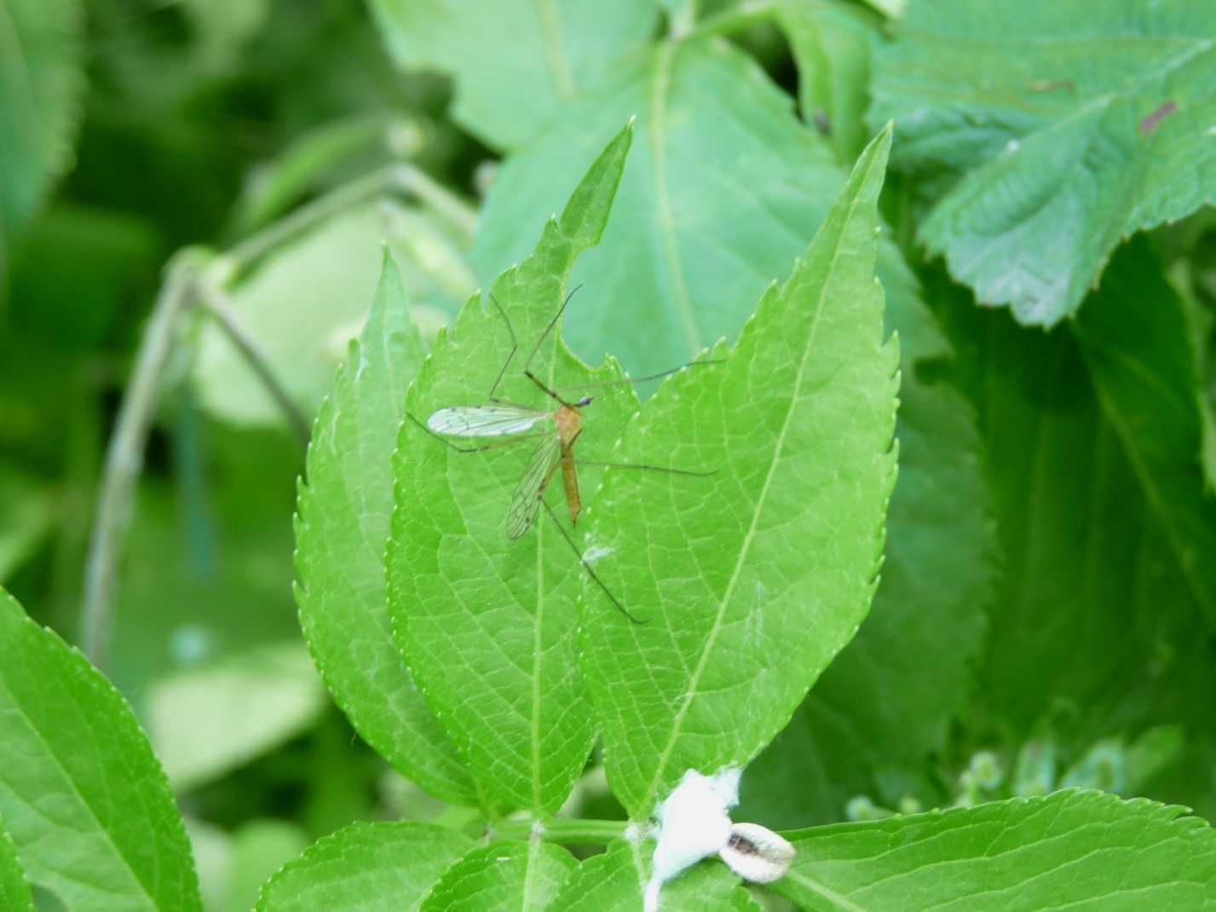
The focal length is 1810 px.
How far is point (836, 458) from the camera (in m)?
0.187
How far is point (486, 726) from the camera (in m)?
0.198
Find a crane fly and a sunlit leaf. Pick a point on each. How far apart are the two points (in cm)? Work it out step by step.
Crane fly: at (547, 449), depth: about 21.1 cm
Sunlit leaf: at (466, 549), depth: about 19.9 cm
Difference in the image plane: about 1.4 cm
Depth difference = 21.1 - 19.9 = 1.2 cm
Total distance = sqrt(difference in the image plane^2 + depth difference^2) = sqrt(1.4^2 + 1.2^2) = 1.8 cm
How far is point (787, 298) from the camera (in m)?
0.186
